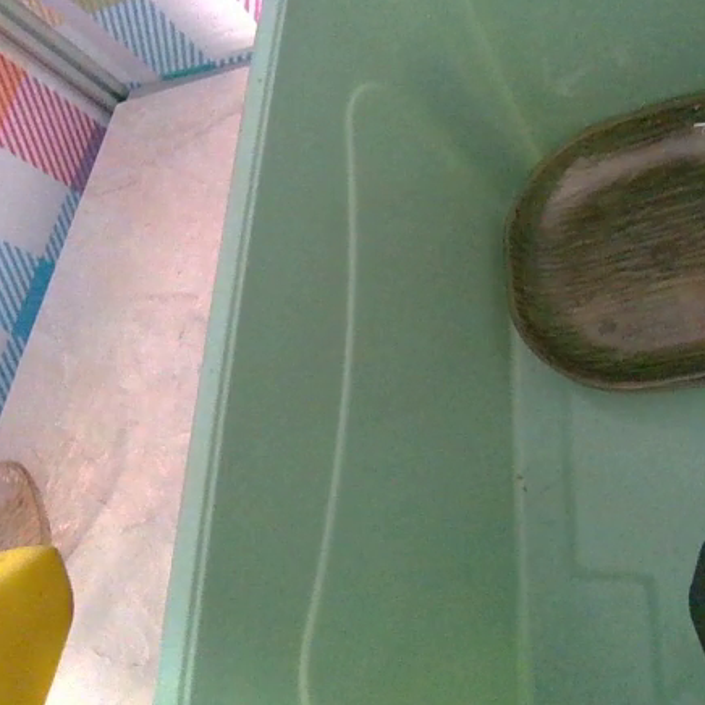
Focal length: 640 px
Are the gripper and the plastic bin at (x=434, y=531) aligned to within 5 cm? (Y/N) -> N
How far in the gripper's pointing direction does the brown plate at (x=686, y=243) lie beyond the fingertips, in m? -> 0.21 m
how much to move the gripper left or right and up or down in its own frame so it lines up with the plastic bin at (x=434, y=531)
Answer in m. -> 0.02 m right / 0.10 m down
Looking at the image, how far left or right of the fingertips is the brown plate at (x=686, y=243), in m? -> 0.14 m right
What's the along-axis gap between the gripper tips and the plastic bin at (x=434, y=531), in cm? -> 12 cm
